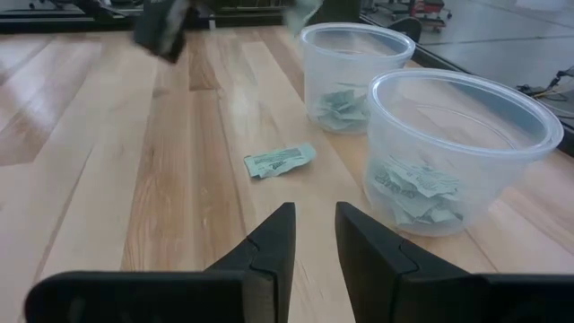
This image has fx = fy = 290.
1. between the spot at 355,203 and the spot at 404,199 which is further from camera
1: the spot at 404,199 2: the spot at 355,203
2
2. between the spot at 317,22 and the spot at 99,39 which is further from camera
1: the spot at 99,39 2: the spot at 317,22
2
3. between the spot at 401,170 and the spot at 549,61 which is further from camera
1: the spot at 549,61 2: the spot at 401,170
1
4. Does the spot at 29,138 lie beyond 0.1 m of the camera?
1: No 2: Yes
2
